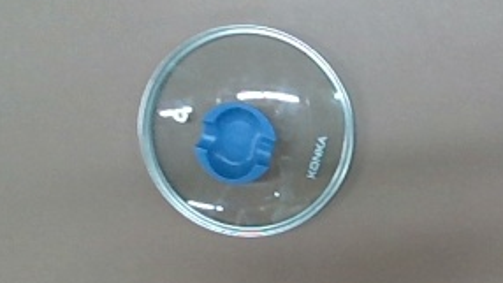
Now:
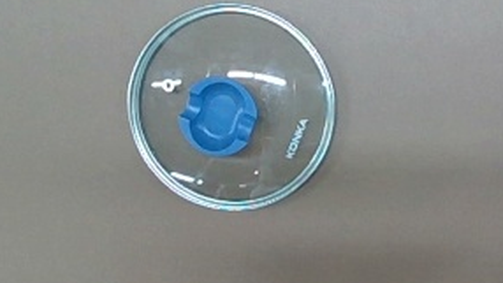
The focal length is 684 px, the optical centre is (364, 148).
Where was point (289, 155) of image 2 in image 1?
[310, 175]
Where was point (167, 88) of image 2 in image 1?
[179, 118]
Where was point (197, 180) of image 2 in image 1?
[216, 207]
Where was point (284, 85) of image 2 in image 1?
[297, 102]
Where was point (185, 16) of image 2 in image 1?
[190, 42]
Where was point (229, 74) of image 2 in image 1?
[240, 97]
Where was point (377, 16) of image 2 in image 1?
[387, 23]
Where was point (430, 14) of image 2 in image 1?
[441, 16]
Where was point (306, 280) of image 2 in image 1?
out of view
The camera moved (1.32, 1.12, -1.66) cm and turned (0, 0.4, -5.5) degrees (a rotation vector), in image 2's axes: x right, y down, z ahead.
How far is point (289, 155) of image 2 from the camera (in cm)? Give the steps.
Same point in image 1: (310, 175)
Lens distortion: small
Without the rotation = (310, 175) rotated by (0, -0.4, 5.5) degrees = (303, 169)
Shift in x = 303 - 289 = 14 px
Pixels from centre = 303 - 364 = -61 px
Depth = (focal length * move right - pixels from centre * move ahead) / shift = (684 * 1.32 - (-61) * (-1.66)) / 14 = (902.88 - 101.26) / 14 = 801.62 / 14 = 57.3 cm
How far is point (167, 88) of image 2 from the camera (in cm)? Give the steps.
Same point in image 1: (179, 118)
Lens distortion: small
Without the rotation = (179, 118) rotated by (0, -0.4, 5.5) degrees = (178, 100)
Shift in y = 100 - 88 = 12 px
Pixels from centre = 100 - 148 = -48 px
Depth = (focal length * move down - pixels from centre * move ahead) / shift = (684 * 1.12 - (-48) * (-1.66)) / 12 = (766.08 - 79.68) / 12 = 686.4 / 12 = 57.2 cm
